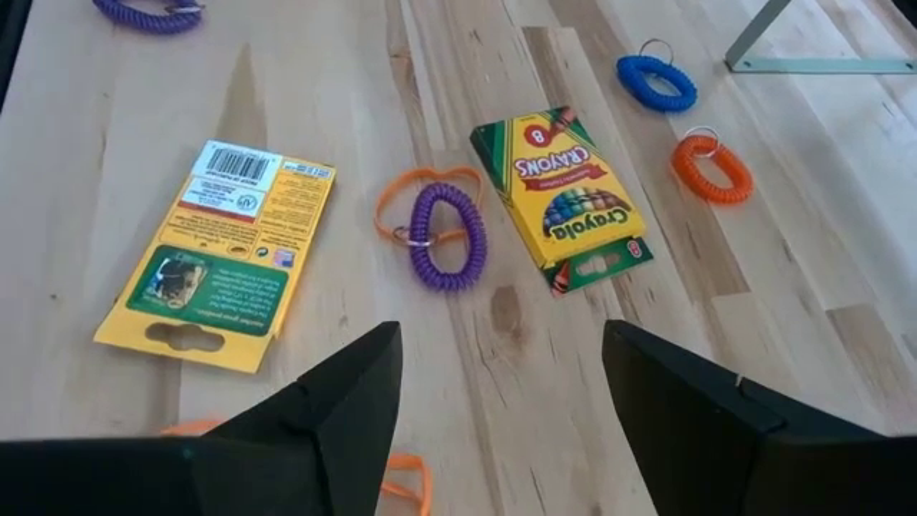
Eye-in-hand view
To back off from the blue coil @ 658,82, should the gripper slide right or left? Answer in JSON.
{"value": "left"}

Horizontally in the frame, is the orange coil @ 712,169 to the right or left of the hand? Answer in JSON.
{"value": "right"}

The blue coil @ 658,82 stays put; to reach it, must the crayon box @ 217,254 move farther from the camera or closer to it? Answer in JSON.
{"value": "farther"}

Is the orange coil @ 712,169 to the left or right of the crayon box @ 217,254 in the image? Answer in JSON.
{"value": "right"}

